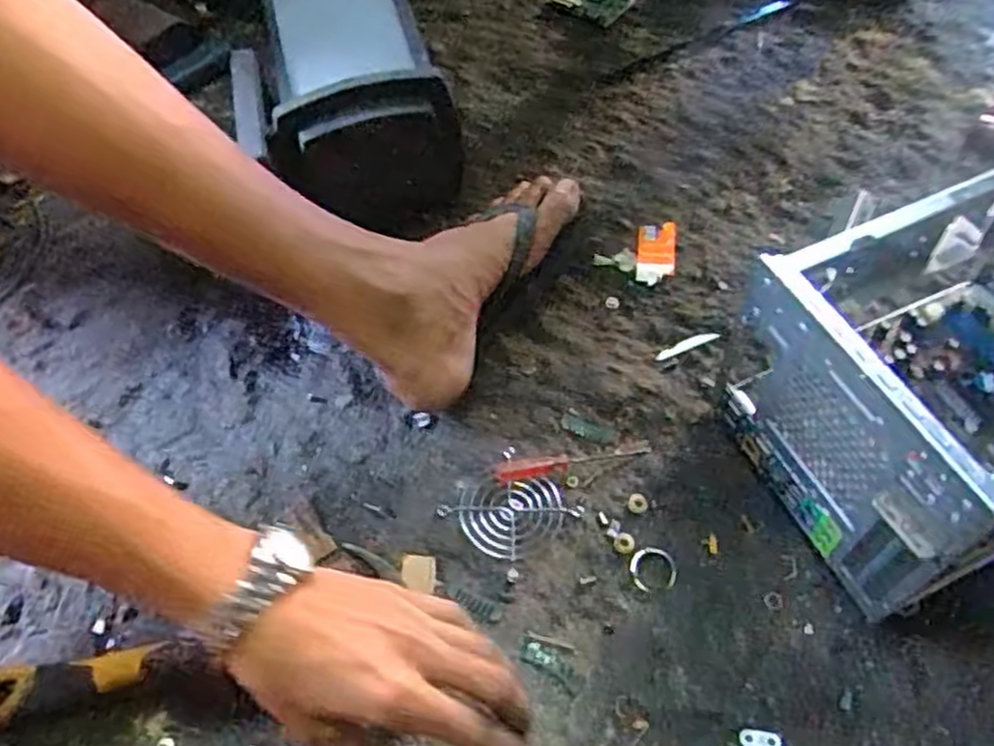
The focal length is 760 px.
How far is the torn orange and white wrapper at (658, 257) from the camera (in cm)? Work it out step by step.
Edges: (654, 225), (651, 286)
Physical size across the view ≈ 5.6 cm
Apparent size = √((654 − 651)² + (286 − 225)²) = 61 px
Depth = focal length × physical size / apparent size = 760 × 5.6 / 61 = 69.8 cm
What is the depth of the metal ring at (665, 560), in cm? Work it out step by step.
Edges: (628, 570), (677, 570)
Physical size across the view ≈ 3.6 cm
Apparent size = 677 − 628 = 49 px
Depth = focal length × physical size / apparent size = 760 × 3.6 / 49 = 55.8 cm
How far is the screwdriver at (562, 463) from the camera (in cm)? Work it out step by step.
Edges: (491, 474), (649, 447)
Physical size across the view ≈ 12.2 cm
Apparent size = √((649 − 491)² + (474 − 447)²) = 160 px
Depth = focal length × physical size / apparent size = 760 × 12.2 / 160 = 58.0 cm
